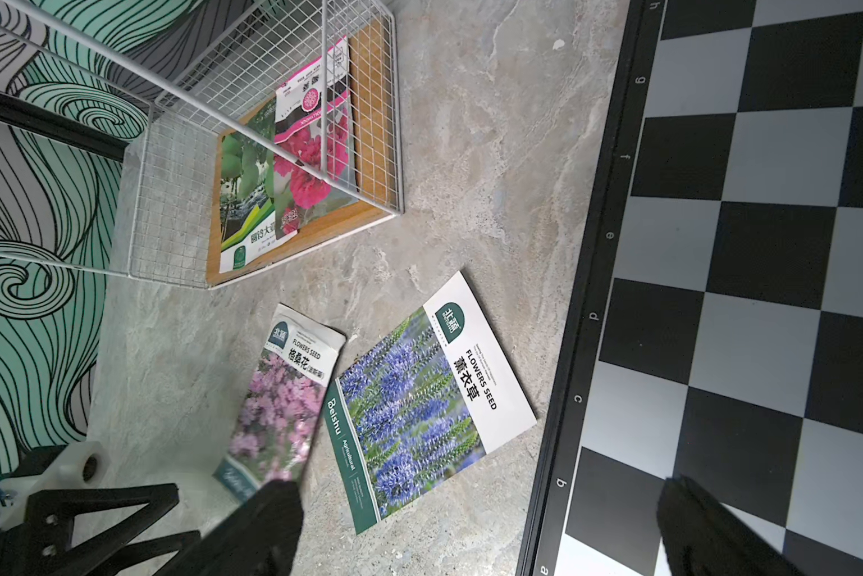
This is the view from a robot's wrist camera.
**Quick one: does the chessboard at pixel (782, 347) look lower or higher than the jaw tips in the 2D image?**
Higher.

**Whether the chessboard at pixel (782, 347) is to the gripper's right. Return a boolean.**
True

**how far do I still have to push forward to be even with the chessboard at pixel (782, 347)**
2.6 inches.

